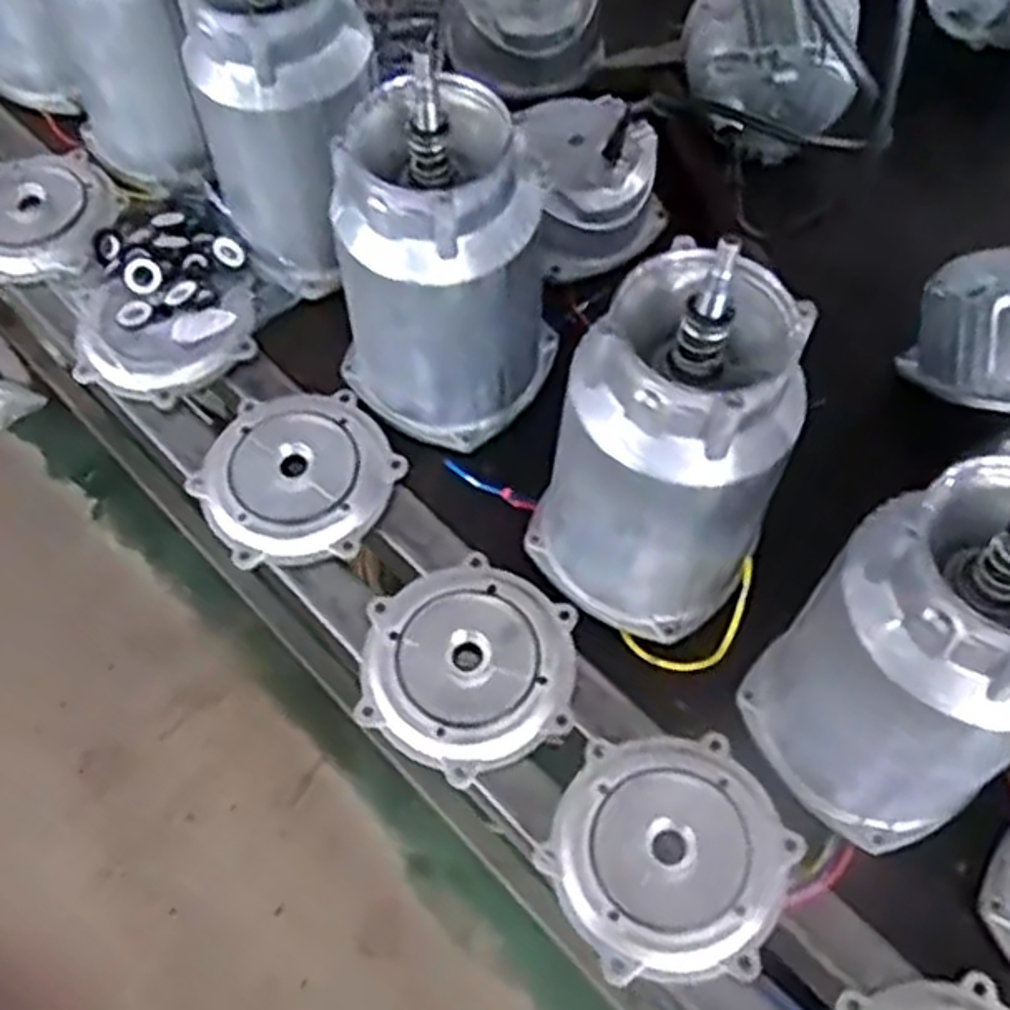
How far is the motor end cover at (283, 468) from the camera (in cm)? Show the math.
Edges: (187, 480), (402, 478)
Physical size: about 14.2 cm
Apparent size = sqrt((402 - 187)^2 + (480 - 478)^2) = 215 px
Focal length: about 1030 px
Depth = focal length * physical size / apparent size = 1030 * 14.2 / 215 = 68.0 cm
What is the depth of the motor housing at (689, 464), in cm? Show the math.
Edges: (737, 249), (594, 619)
Physical size: about 21.5 cm
Apparent size = sqrt((737 - 594)^2 + (619 - 249)^2) = 397 px
Depth = focal length * physical size / apparent size = 1030 * 21.5 / 397 = 55.8 cm
